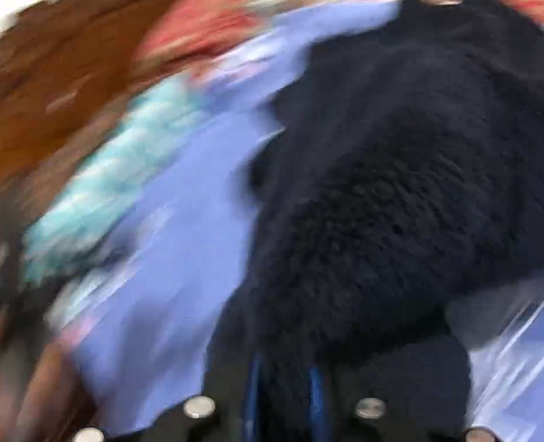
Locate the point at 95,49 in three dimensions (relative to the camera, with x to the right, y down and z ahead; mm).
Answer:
(-580, -579, 983)

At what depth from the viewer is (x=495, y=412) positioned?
189 mm

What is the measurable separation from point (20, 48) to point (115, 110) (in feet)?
1.580

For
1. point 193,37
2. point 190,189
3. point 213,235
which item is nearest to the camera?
point 213,235

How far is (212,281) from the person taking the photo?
0.439m

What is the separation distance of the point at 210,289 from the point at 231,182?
20.6cm

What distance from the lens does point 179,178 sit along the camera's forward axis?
69.8 centimetres

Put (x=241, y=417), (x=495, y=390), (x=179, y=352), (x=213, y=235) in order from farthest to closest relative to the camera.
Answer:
(x=213, y=235) > (x=179, y=352) > (x=495, y=390) > (x=241, y=417)

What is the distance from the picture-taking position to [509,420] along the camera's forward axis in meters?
0.179

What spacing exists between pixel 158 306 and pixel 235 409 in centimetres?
42.2

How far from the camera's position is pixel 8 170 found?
0.865 meters

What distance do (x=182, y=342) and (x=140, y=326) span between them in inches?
3.75

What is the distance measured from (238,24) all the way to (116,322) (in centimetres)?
72.1

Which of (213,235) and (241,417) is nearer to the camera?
(241,417)

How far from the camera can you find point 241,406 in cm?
7.8

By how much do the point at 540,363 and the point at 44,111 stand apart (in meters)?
1.249

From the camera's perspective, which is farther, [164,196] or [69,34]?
[69,34]

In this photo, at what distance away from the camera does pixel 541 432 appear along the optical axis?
6.25 inches

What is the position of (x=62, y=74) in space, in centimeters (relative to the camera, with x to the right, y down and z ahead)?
(-66.5, -48.1, 93.3)

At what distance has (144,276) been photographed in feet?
1.746

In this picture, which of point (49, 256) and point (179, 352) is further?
point (49, 256)

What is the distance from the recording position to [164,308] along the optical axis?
1.495 ft

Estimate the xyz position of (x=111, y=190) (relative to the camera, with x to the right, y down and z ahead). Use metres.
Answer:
(-0.349, -0.072, 0.725)
